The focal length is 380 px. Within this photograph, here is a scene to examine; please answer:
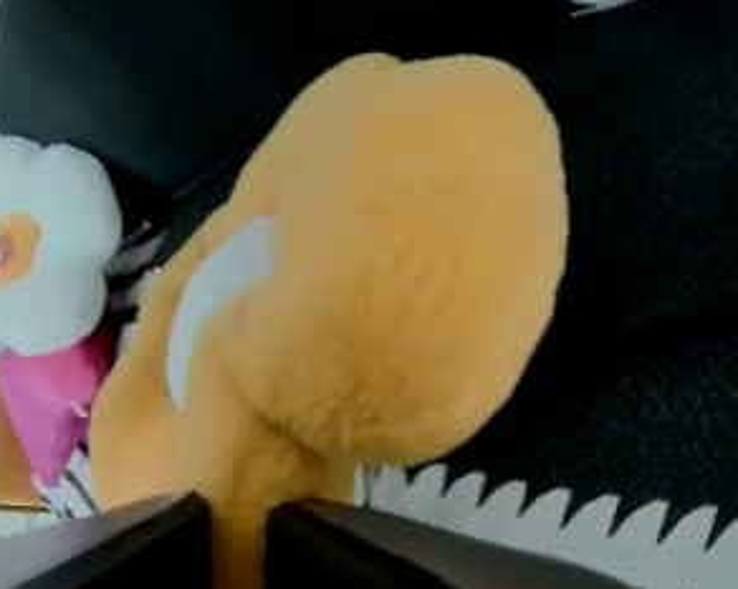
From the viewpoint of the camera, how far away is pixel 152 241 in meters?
0.440

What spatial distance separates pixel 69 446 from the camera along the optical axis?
1.236 feet

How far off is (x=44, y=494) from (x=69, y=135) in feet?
2.319

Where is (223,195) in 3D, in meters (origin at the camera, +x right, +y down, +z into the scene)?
(-0.139, -0.100, 0.351)

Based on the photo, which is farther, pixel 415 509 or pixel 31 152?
pixel 31 152

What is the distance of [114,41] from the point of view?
0.760 feet

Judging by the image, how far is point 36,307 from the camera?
0.286 meters

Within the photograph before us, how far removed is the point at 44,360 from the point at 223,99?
14.20 inches

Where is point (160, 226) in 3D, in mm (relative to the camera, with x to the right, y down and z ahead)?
(-264, -93, 437)

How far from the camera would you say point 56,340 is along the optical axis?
29.6 cm

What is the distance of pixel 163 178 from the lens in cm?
38.1

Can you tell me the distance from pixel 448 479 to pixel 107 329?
0.451 metres

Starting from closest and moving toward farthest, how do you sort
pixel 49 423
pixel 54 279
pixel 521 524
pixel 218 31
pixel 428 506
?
pixel 521 524 → pixel 428 506 → pixel 218 31 → pixel 54 279 → pixel 49 423

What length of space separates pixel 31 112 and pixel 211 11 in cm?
27.7

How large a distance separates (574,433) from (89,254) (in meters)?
0.422

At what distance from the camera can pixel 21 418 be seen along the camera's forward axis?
346 millimetres

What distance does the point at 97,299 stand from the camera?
32.1 centimetres

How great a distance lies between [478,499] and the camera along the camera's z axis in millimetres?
165

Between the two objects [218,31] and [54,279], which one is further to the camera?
[54,279]

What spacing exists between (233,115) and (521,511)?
1.111 feet

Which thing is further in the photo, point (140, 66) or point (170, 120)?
point (170, 120)

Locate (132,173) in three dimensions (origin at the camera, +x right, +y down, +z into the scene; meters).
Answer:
(-0.267, -0.149, 0.375)

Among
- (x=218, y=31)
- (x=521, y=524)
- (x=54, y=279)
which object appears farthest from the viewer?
(x=54, y=279)
